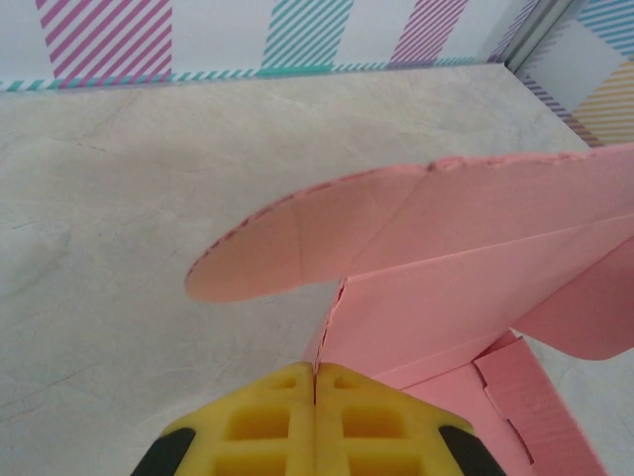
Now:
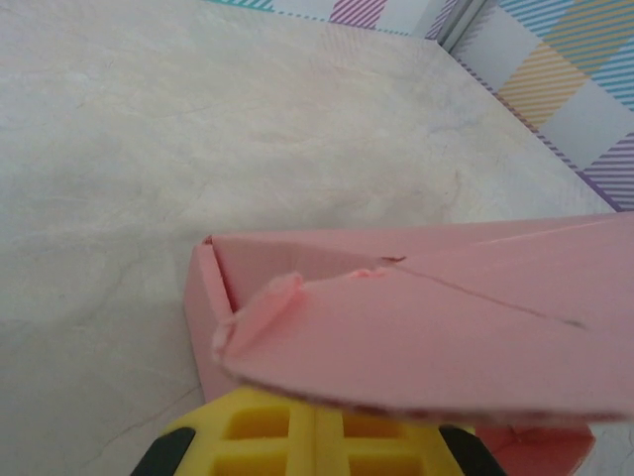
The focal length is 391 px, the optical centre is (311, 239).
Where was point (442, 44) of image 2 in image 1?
[508, 63]
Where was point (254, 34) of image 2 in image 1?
[319, 110]
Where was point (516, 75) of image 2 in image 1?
[594, 96]
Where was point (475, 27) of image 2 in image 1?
[547, 41]
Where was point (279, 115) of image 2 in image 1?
hidden
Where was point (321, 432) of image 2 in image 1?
on the gripper
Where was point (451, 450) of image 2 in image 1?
on the gripper
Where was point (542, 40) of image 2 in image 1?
[627, 58]
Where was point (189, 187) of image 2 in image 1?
[278, 331]
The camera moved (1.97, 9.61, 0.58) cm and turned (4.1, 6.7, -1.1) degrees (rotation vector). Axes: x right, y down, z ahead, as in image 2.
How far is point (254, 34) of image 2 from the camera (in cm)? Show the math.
Same point in image 1: (319, 110)
Lens distortion: small
Without the rotation = (319, 110) rotated by (-4.1, -6.7, 1.1) degrees = (276, 140)
Parallax in y = 140 - 34 = 106 px
Pixels from centre = 140 - 239 = -99 px
Depth = (focal length * move down - pixels from centre * move ahead) / parallax = (391 * 9.61 - (-99) * 0.58) / 106 = (3757.51 - (-57.42)) / 106 = 3814.93 / 106 = 36.0 cm
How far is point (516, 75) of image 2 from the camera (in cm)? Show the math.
Same point in image 1: (594, 96)
Lens distortion: small
Without the rotation = (594, 96) rotated by (-4.1, -6.7, 1.1) degrees = (527, 140)
Parallax in y = 140 - 75 = 65 px
Pixels from centre = 140 - 239 = -99 px
Depth = (focal length * move down - pixels from centre * move ahead) / parallax = (391 * 9.61 - (-99) * 0.58) / 65 = (3757.51 - (-57.42)) / 65 = 3814.93 / 65 = 58.7 cm
